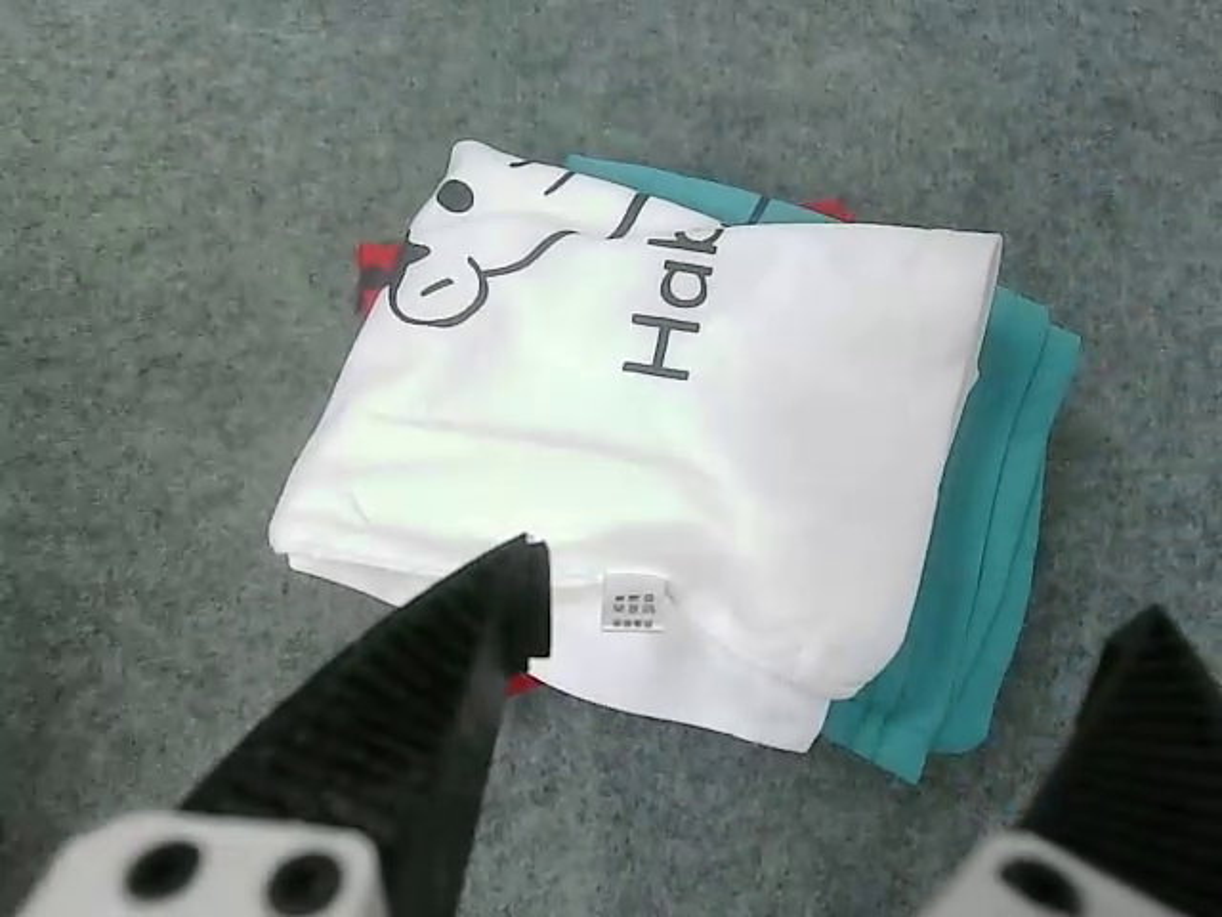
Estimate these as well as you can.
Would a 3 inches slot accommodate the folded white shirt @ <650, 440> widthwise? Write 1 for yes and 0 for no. 0
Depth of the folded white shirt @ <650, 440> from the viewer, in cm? 21.5 centimeters
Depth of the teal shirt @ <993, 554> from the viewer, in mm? 233 millimeters
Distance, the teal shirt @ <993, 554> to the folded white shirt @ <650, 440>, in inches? 3.9 inches
